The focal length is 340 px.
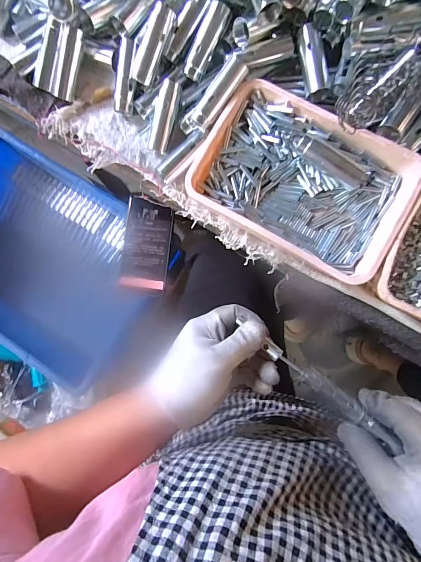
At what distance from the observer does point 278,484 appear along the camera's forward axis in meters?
0.244

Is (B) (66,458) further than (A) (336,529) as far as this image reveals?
Yes

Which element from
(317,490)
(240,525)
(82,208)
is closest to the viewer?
(240,525)

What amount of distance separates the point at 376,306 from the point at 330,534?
20.0 cm

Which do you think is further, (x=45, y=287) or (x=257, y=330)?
(x=45, y=287)

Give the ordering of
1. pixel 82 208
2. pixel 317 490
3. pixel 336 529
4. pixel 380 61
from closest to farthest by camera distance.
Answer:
pixel 336 529 < pixel 317 490 < pixel 380 61 < pixel 82 208

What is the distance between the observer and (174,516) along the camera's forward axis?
8.18 inches

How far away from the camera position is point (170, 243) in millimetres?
532

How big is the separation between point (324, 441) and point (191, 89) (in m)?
0.402

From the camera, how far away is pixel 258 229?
34.0 centimetres

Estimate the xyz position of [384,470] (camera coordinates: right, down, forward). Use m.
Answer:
(0.140, 0.152, 0.275)

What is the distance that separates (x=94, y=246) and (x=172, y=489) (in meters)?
0.515

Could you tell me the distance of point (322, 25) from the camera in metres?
0.345

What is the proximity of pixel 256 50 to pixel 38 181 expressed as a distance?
1.636 ft

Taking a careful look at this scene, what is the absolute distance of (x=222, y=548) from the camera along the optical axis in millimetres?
191

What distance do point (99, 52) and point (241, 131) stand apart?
7.22 inches

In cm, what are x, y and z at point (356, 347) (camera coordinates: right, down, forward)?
(36.1, 16.4, 84.5)

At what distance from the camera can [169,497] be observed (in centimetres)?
22.6

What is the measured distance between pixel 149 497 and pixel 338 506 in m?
0.159

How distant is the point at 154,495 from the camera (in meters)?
0.225

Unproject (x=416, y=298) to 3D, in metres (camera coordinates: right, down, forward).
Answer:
(0.198, 0.017, 0.329)

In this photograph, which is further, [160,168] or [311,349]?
[311,349]

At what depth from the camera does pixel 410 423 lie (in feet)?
0.883
